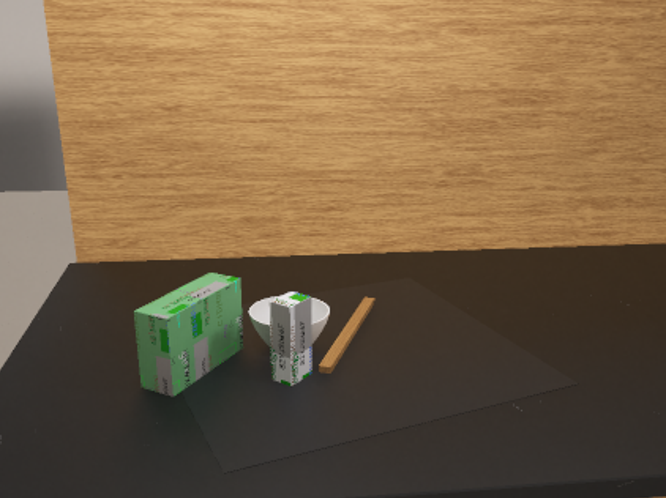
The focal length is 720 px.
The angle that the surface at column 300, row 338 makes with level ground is 90 deg.
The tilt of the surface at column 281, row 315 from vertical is 0 deg.
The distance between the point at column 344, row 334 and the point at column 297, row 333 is 0.154 m.
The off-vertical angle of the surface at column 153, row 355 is 0 deg.
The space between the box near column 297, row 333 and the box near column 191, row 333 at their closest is 0.083 m.
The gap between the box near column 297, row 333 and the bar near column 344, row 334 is 0.010 m.
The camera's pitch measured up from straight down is 72 deg.
